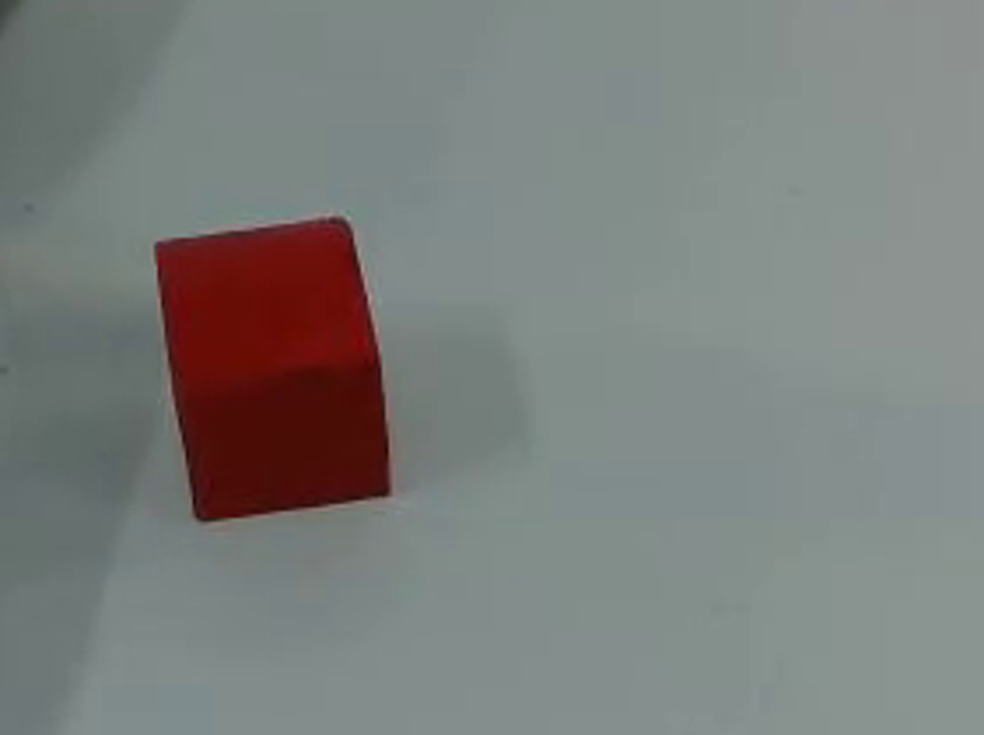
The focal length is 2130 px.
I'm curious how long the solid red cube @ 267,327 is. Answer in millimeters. I'd guess 65 millimeters.
